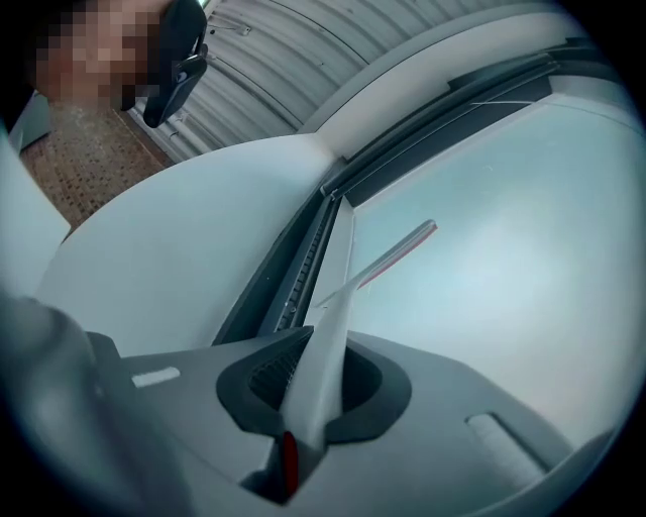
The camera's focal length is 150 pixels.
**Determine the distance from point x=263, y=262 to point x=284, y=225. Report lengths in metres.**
From point x=263, y=262 to point x=284, y=225 it is 0.125 metres.

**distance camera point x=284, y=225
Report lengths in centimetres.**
The range from the camera to point x=284, y=225 is 34.2 centimetres.

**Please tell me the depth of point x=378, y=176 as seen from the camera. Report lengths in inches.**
The z-distance from the camera to point x=378, y=176 is 14.5 inches.

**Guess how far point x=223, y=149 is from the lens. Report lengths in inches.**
In this image, the depth of point x=223, y=149 is roughly 10.7 inches.

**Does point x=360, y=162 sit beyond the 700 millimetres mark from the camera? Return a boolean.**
False

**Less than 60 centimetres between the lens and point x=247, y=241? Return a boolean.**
True

